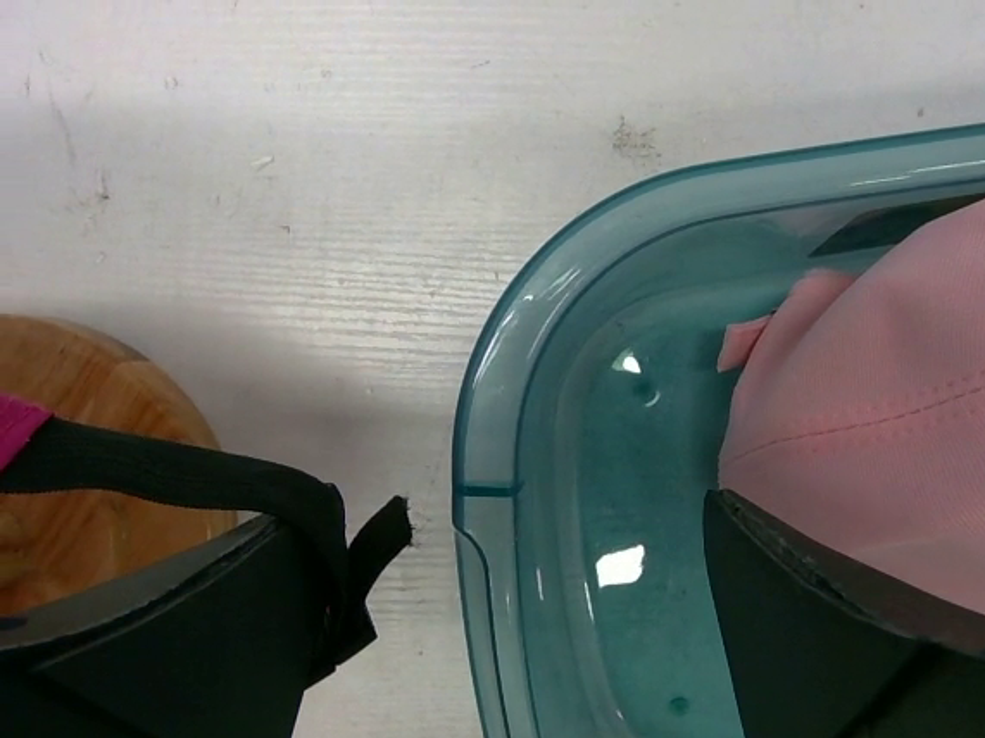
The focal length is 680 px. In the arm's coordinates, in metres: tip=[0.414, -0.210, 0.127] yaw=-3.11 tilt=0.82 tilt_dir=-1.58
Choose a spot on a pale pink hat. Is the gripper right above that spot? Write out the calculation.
Pale pink hat: at (918, 421)
Where the gripper would land: (525, 480)
Error right in the image: about 0.091 m
Error up in the image: about 0.018 m
Image right, in the arm's axes = (cos(yaw), sin(yaw)) = (cos(-3.11), sin(-3.11)) = (-1.000, -0.032)
Image up, in the arm's axes = (-sin(yaw), cos(yaw)) = (0.032, -1.000)
Move = error right * image right + error up * image up = 0.091 * (-1.000, -0.032) + 0.018 * (0.032, -1.000) = (-0.090, -0.021) m
Target = tip + move = (0.414, -0.210) + (-0.090, -0.021) = (0.324, -0.231) m
Distance to move = sqrt((-0.090)^2 + (-0.021)^2) = 0.092 m
Lined up (within 0.02 m)? 0.092 >= 0.02, so no
